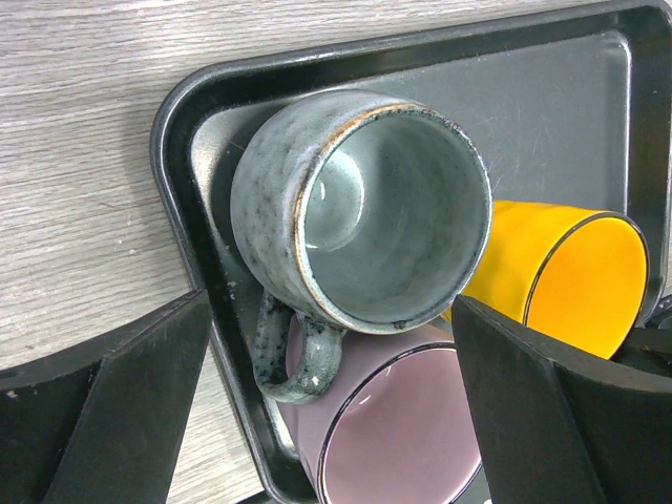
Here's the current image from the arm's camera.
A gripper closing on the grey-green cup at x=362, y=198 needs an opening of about 3.7 inches.
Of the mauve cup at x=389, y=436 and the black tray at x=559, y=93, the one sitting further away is the black tray.
